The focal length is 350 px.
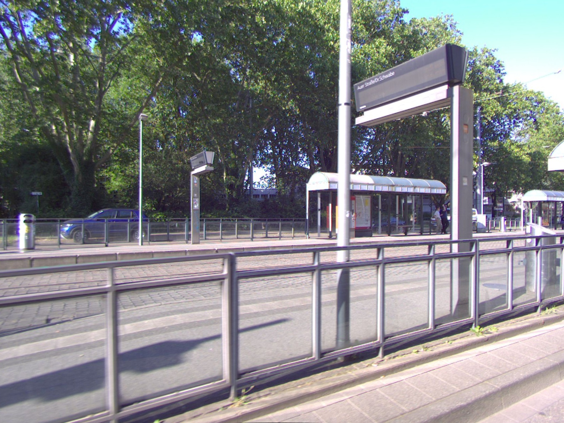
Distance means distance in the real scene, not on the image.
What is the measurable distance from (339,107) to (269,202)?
28857 millimetres

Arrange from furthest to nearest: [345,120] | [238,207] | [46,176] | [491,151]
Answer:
[491,151] → [238,207] → [46,176] → [345,120]

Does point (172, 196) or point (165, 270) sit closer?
point (165, 270)

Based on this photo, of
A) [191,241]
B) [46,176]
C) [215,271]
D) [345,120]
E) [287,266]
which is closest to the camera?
[345,120]

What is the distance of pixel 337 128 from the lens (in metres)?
2.92

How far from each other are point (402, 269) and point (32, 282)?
874cm

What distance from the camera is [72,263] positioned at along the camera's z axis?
30.8 ft

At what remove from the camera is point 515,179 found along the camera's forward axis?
41369 millimetres

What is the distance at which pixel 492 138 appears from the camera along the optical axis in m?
46.9

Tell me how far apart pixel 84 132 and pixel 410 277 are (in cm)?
2453

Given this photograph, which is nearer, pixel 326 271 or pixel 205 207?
pixel 326 271

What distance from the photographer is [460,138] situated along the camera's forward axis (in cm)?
411

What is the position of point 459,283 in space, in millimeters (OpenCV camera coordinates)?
(2085, 816, 4088)

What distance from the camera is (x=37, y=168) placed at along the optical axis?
893 inches

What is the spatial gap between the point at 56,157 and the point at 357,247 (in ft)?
83.1

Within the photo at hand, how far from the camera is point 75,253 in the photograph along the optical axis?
942 centimetres

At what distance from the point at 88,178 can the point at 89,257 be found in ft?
51.0

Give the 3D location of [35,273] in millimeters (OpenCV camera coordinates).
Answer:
(-5926, 1428, 8279)

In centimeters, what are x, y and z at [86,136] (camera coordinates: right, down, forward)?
(-1306, -483, 2313)

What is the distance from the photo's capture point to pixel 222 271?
342 inches

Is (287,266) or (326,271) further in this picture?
(287,266)

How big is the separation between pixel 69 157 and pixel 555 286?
23314 millimetres

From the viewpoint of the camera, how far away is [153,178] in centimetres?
2442
